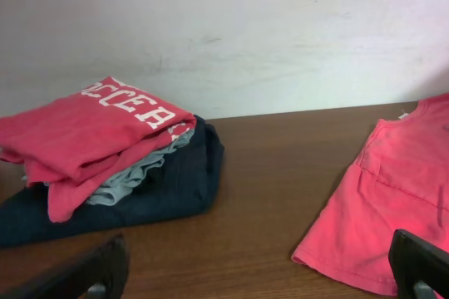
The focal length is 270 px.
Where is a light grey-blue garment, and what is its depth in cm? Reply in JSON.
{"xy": [116, 187], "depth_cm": 31.7}
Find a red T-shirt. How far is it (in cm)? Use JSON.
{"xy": [435, 179], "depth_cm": 38.1}
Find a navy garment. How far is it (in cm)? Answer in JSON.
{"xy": [174, 194], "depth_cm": 33.6}
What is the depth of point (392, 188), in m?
0.371
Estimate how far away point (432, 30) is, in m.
0.567
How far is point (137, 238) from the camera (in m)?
0.322
